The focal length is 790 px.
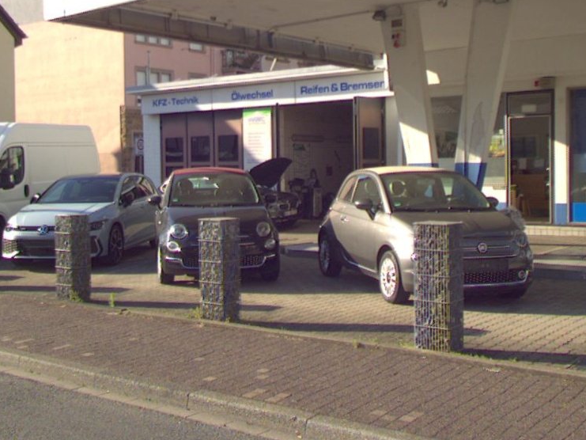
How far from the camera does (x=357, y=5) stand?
40.9 feet

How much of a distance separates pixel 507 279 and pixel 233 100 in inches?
590

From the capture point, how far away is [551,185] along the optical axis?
20.4 metres

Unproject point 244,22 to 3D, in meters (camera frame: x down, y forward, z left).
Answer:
(-3.29, 13.37, 0.83)

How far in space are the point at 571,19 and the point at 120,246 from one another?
28.5 ft

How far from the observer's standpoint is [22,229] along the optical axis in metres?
11.8

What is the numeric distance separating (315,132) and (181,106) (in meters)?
4.23

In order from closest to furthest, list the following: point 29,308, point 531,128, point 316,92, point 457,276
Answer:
point 457,276 < point 29,308 < point 316,92 < point 531,128

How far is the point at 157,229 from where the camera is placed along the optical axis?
12310 mm

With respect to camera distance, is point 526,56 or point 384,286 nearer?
point 384,286

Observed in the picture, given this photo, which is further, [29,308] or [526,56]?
[526,56]

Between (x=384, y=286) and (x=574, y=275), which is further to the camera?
(x=574, y=275)

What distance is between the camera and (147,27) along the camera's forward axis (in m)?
12.2

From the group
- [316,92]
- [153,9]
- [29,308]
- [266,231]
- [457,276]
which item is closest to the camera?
[457,276]

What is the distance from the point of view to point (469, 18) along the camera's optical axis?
13.7 metres

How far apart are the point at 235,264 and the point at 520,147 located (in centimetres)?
1656

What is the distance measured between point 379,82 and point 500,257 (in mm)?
11909

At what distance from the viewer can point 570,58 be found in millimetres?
16085

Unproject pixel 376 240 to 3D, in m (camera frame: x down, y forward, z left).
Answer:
(0.23, 9.30, -0.95)

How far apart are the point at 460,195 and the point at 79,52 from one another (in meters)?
36.2

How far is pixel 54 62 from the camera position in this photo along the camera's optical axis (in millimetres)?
43234

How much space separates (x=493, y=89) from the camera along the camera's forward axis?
38.5 ft

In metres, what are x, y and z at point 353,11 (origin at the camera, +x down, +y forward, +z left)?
(-3.30, 12.81, -0.97)
